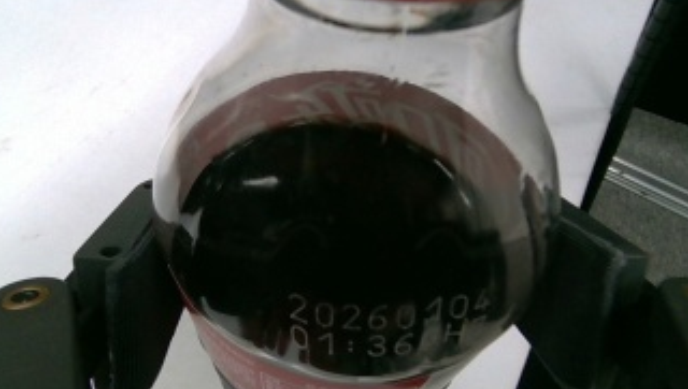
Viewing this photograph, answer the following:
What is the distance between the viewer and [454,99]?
63mm

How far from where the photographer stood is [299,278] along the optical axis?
0.214 ft

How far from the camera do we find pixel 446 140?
0.064 meters

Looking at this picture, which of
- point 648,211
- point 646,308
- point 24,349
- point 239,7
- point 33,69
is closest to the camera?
point 24,349

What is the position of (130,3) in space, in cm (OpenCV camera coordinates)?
(-15.2, -13.6, 32.0)

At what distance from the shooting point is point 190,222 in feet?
0.229

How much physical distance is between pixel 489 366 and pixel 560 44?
0.244 metres

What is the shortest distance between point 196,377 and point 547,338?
146mm

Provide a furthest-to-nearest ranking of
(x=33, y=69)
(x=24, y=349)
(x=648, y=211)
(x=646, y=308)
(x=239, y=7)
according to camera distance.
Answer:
(x=648, y=211), (x=239, y=7), (x=33, y=69), (x=646, y=308), (x=24, y=349)

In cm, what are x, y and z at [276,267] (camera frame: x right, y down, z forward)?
(-1.0, 1.0, 6.5)

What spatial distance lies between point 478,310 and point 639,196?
3.683ft

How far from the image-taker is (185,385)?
0.184 meters

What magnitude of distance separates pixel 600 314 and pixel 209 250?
63 millimetres

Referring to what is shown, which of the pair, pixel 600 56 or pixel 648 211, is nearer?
pixel 600 56

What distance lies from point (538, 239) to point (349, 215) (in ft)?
0.106

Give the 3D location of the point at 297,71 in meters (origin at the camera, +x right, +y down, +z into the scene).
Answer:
(-0.006, -0.016, 0.063)

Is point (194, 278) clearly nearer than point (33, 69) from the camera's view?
Yes

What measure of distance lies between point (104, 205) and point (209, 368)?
3.96 inches

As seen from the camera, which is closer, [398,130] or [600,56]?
[398,130]

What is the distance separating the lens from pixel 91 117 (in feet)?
0.844

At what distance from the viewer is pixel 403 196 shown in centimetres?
6.4

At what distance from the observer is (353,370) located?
7.2 centimetres

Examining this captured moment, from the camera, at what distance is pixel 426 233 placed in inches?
2.57
